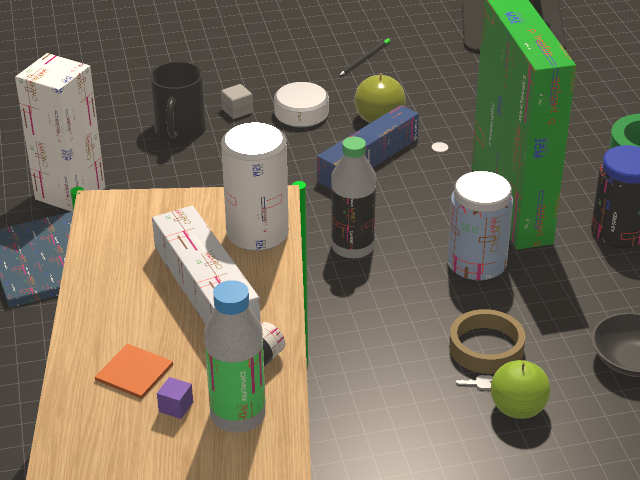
### Check whether the block at column 175, row 397 lies at a greater depth than the mug at column 178, row 101.
No

### Along the viewing direction, how far away is the bottle at column 353, row 201? In metres, please.
1.80

### Measure the bottle at column 353, row 201 to the block at column 175, row 397, straight line. In metres, please.
0.63

### Tell me the distance from the camera to the surface at column 69, row 384. In metres, please.
1.27

### Is the surface at column 371, row 227 nearer to the camera than the surface at column 83, row 294, or the other way round?
surface at column 83, row 294

### What's the distance to the surface at column 492, row 14 from the camera position? In metres, please.
1.83

